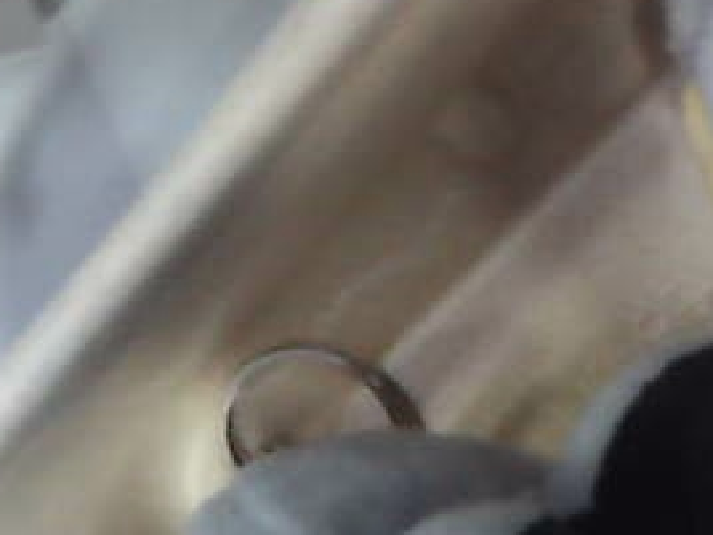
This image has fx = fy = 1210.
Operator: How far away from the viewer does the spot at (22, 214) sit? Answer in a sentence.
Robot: That's 15 centimetres.
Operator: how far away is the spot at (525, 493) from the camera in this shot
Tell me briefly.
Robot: 10 centimetres or so.
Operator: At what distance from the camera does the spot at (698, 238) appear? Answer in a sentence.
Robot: That's 14 centimetres.
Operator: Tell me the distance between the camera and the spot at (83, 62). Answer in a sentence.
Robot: Its depth is about 15 centimetres.
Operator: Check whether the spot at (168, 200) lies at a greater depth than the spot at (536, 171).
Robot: no
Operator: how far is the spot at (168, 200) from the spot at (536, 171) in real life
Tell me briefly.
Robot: 5 centimetres or so.
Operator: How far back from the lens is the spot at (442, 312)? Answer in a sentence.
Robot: Its depth is about 15 centimetres.
